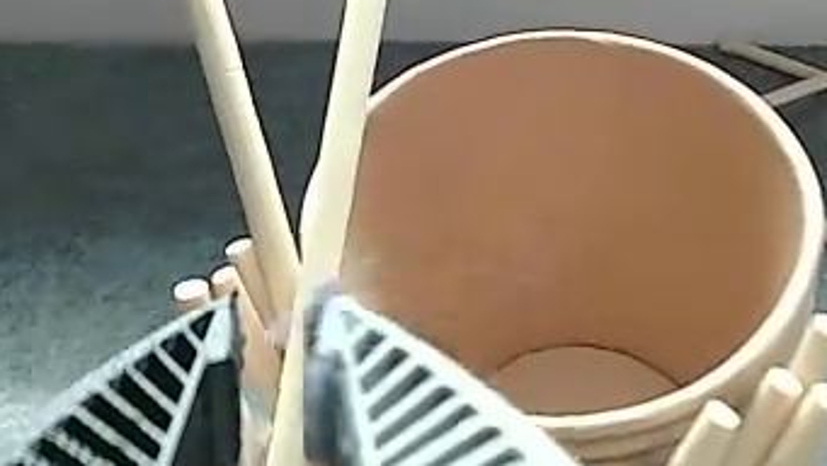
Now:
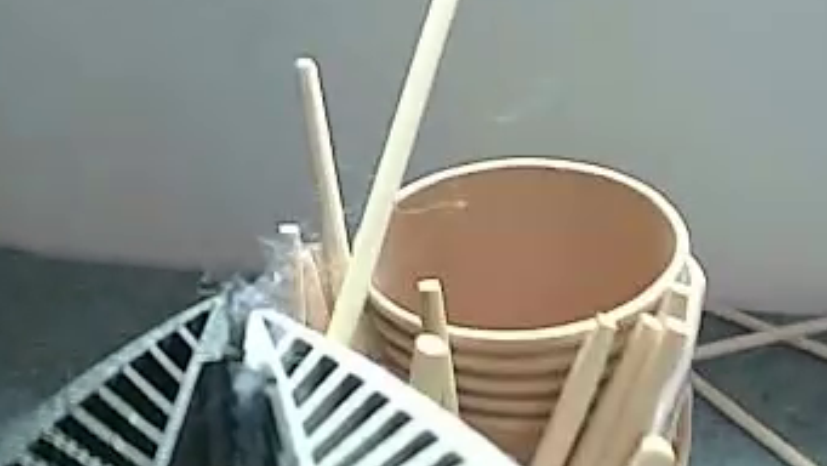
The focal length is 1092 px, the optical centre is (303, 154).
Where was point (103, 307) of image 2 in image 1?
[26, 105]
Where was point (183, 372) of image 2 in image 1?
on the gripper
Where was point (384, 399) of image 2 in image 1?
on the gripper
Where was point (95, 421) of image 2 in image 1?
on the gripper
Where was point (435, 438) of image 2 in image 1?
on the gripper
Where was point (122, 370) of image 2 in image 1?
on the gripper
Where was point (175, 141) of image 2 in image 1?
out of view
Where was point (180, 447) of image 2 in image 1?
on the gripper
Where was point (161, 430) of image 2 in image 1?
on the gripper
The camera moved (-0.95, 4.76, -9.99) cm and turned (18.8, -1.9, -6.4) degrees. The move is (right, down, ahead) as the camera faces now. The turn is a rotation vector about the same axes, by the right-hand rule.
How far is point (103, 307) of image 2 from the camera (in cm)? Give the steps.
Match in image 1: (26, 105)
Lens distortion: small
Without the rotation = (26, 105) rotated by (-18.8, 1.9, 6.4) degrees = (42, 440)
Shift in y = 440 - 307 = 133 px
Pixels from centre = 440 - 154 = 286 px
Depth = (focal length · move down - pixels from centre · move ahead) / shift = (1092 · 4.76 - 286 · (-9.99)) / 133 = (5197.92 - (-2857.14)) / 133 = 8055.06 / 133 = 60.6 cm
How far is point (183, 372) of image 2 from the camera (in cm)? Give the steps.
Match in image 1: it moves with the camera, so can't triangulate
Depth ≈ 12.2 cm
